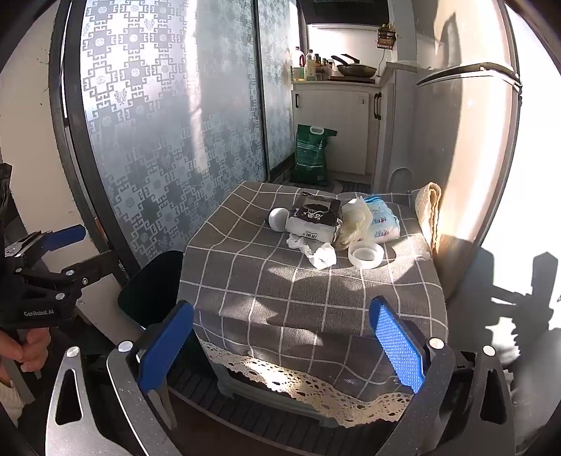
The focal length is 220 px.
sensor-to-surface at (300,386) distance: 0.185 metres.
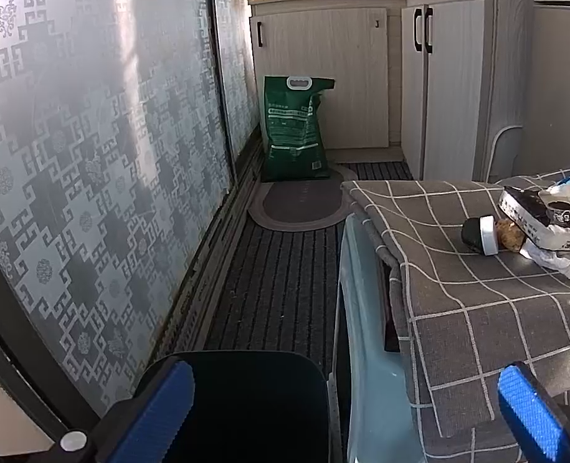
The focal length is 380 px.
sensor-to-surface at (106,316) distance: 0.512 metres.
